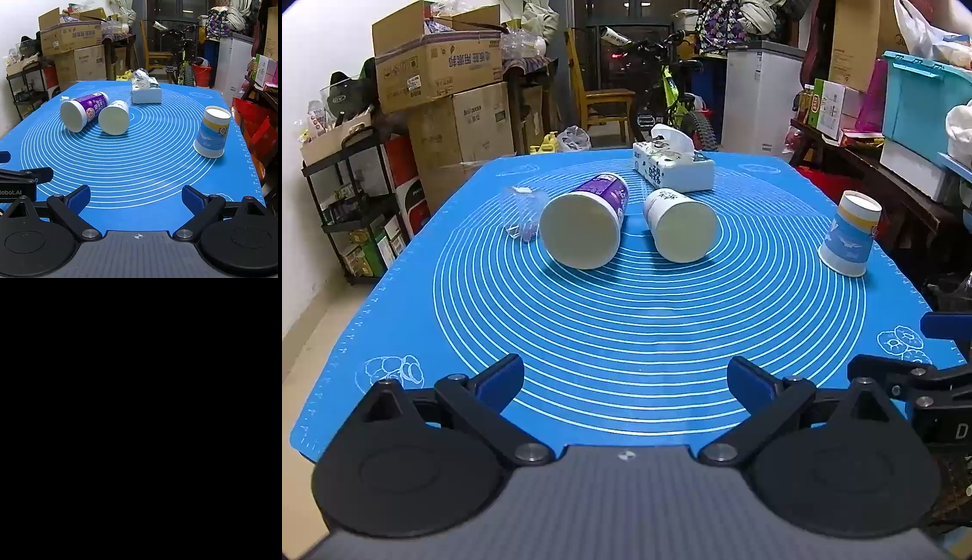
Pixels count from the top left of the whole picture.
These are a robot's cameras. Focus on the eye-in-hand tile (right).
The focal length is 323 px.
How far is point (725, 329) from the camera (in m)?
0.261
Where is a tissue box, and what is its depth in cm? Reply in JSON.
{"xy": [673, 166], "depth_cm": 44.3}
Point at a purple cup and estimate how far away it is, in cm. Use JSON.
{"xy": [584, 224], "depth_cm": 29.9}
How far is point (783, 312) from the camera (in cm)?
27.5
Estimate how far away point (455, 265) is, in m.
0.338
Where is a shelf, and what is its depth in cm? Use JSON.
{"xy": [356, 207], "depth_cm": 79.1}
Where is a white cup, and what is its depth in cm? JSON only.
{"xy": [681, 226], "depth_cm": 31.0}
